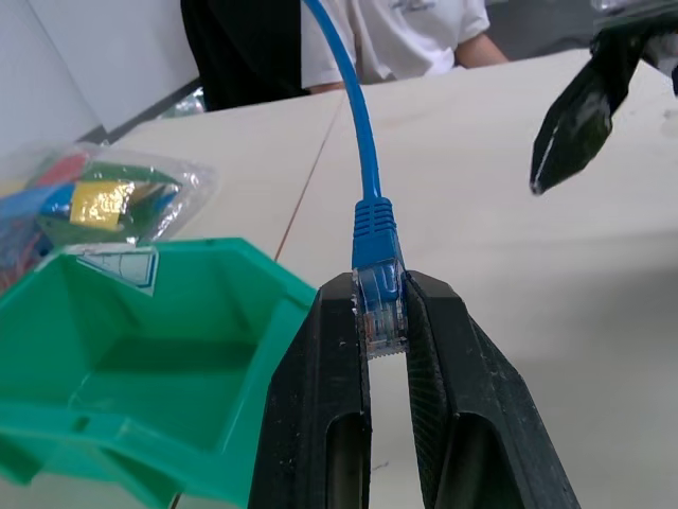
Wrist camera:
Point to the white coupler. Can't see any white coupler
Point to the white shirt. (391, 38)
